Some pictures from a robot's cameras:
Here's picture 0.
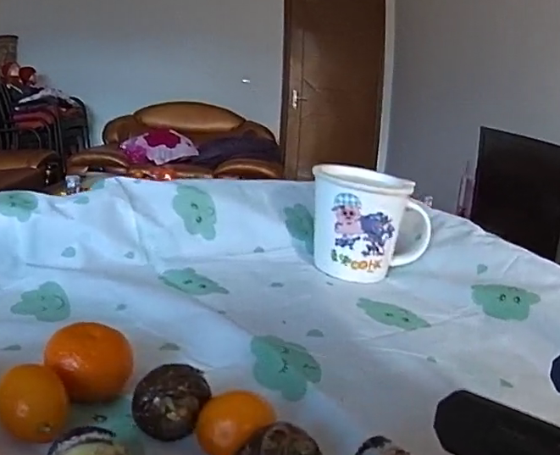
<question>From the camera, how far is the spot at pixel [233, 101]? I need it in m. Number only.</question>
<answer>4.5</answer>
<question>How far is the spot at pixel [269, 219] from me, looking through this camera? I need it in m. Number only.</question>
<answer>0.6</answer>
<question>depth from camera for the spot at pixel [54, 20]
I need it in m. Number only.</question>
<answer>4.2</answer>
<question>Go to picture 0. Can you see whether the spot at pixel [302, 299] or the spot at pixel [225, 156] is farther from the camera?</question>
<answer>spot at pixel [225, 156]</answer>
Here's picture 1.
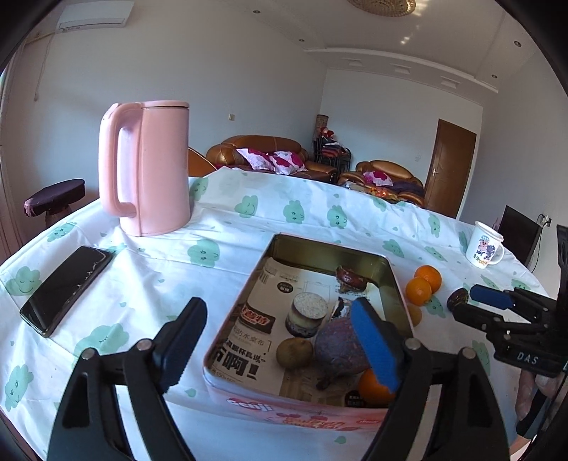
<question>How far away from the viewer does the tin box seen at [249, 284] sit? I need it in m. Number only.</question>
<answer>0.2</answer>
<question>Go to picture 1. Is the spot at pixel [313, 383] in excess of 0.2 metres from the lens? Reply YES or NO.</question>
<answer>NO</answer>
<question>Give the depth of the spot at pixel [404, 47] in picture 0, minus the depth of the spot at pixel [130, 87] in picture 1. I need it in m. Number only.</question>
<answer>2.9</answer>
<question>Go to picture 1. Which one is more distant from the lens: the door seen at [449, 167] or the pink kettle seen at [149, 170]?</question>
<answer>door</answer>
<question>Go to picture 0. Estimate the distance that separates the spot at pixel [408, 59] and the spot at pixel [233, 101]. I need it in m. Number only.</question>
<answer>1.6</answer>
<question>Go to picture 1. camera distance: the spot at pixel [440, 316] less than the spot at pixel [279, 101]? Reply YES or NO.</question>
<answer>YES</answer>
